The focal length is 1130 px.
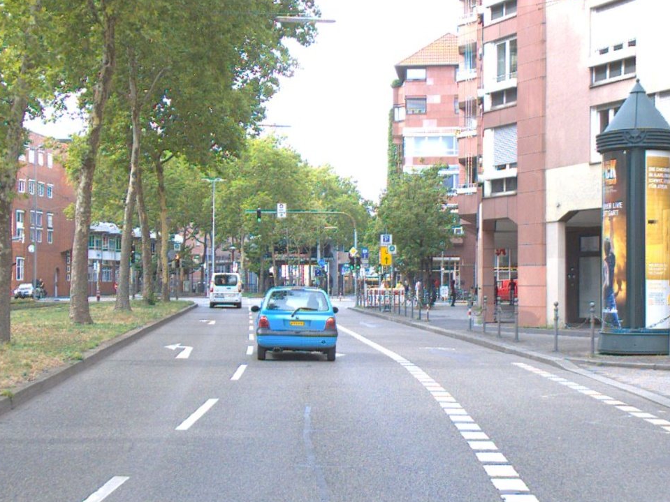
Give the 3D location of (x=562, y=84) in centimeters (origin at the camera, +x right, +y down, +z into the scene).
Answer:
(686, -476, 3408)

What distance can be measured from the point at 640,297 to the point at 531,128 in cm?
1339

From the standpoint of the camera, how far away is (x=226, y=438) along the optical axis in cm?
1093

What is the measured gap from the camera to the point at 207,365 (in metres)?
20.4

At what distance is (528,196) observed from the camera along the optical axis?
35218 mm

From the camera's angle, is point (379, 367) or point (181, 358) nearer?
point (379, 367)

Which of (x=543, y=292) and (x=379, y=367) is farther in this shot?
(x=543, y=292)

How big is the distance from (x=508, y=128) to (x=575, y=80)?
142 inches

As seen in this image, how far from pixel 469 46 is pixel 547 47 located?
27835 mm

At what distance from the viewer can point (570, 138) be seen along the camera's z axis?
33.7m

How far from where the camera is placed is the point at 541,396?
15.6 m

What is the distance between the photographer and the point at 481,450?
10.5 m

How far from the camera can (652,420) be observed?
42.4 ft

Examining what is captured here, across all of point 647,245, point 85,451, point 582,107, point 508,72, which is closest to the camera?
point 85,451

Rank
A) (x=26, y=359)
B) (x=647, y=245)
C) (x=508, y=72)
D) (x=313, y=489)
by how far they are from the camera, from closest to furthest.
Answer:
(x=313, y=489)
(x=26, y=359)
(x=647, y=245)
(x=508, y=72)

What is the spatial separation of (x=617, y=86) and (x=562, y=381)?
15.8m

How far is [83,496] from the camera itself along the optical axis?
796 cm

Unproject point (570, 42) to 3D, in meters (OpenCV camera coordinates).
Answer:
(7.02, -5.92, 33.75)

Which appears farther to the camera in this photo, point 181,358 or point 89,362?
point 181,358

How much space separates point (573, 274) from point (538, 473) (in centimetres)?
2907

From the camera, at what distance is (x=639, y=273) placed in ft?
74.4

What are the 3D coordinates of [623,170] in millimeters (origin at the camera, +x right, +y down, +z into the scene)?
(5851, -1561, 22919)

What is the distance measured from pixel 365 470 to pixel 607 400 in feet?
22.7
